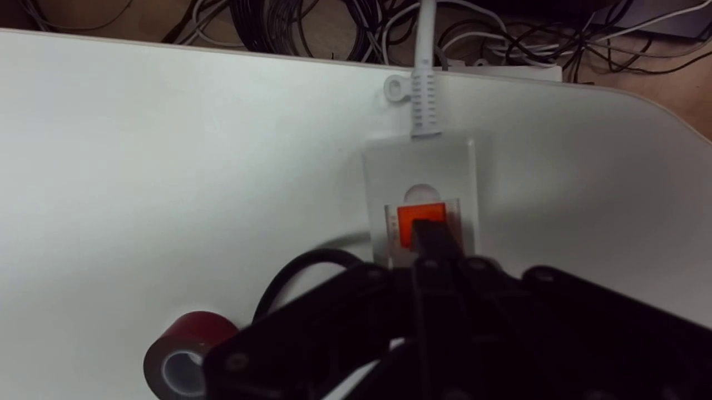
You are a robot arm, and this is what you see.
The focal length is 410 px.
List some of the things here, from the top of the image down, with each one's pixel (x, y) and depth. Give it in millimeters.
1. white power strip: [554, 74], 831 mm
2. white cable: [423, 99], 190 mm
3. black cable: [344, 259], 219 mm

